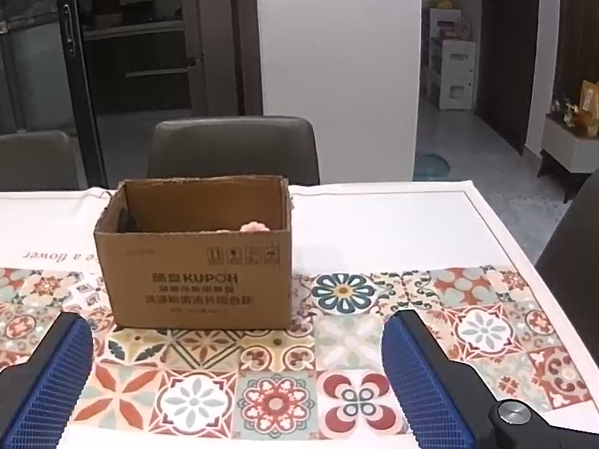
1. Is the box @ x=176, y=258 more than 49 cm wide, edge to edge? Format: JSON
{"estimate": false}
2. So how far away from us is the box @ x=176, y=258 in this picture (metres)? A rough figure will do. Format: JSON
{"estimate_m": 0.54}
